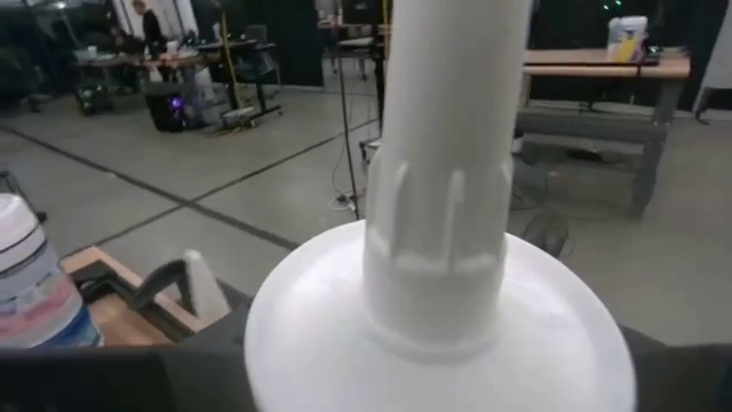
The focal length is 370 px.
- Looking at this photo, would you say the point at (386,262) is nearer to the camera than the point at (559,148)?
- yes
- Looking at this photo, would you say the point at (469,298) is nearer to the camera than the point at (182,120)?
- yes
- Looking at this photo, would you say the point at (212,177) is nearer to the camera than the white shoulder at (440,321)?
- no
- How far does the camera sit from the point at (359,354) in millimetres?
- 66 mm
- Range to the point at (452,129) in millimetres?
- 55 mm
- Straight-line distance, the white shoulder at (440,321) to the point at (212,177) in millimetres?
- 3449 mm
- Give me the direct distance from the point at (386,262) to the point at (559,148). [millimetres]
- 2726 mm
